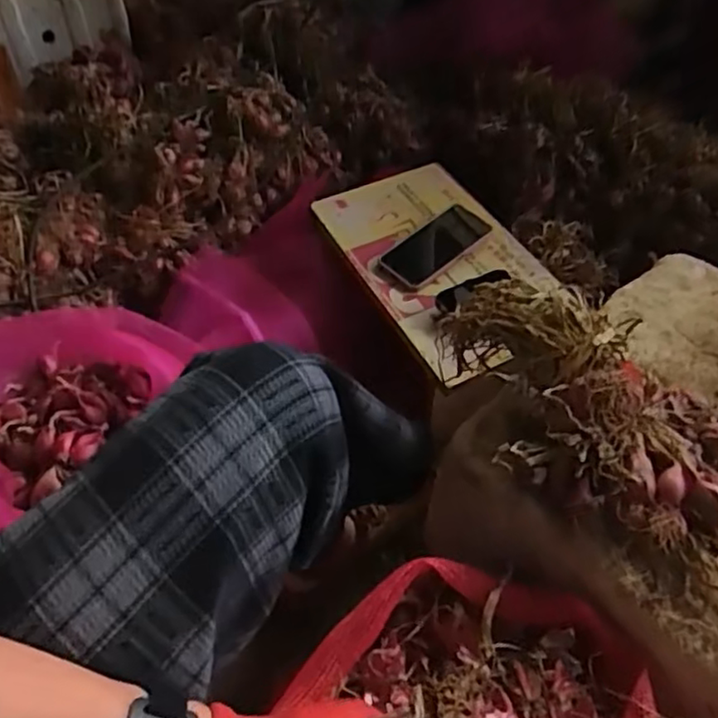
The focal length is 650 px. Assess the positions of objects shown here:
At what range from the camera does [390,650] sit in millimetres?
511

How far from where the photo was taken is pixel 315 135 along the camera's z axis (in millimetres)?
1092

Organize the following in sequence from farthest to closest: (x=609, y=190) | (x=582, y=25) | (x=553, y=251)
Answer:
(x=582, y=25), (x=609, y=190), (x=553, y=251)

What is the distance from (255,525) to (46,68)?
1234 millimetres

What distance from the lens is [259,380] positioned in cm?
40.5

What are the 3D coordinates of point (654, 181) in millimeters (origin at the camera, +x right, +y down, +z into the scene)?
(457, -275, 1007)

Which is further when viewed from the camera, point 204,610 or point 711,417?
point 711,417

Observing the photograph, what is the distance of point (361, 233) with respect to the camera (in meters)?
0.947

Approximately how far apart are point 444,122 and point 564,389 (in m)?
0.815

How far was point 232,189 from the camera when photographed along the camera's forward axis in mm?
1005

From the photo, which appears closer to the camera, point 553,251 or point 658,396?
point 658,396

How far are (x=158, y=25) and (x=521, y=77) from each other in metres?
0.824

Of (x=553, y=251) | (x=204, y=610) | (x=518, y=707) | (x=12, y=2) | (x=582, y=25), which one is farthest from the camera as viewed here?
(x=582, y=25)

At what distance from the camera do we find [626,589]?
0.514 meters

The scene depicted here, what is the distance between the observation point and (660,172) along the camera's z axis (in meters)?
1.013

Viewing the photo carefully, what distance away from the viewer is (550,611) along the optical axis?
0.528 m

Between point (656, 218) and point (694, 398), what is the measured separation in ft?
1.564

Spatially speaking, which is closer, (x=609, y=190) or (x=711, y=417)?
(x=711, y=417)

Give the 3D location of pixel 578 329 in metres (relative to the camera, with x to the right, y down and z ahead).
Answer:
(0.190, -0.026, 0.564)

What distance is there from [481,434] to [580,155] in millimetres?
654

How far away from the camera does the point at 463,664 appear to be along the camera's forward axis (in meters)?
0.502

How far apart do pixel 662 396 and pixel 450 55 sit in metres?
0.961

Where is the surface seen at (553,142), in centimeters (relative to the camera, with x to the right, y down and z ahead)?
(31.4, -35.1, 105.2)
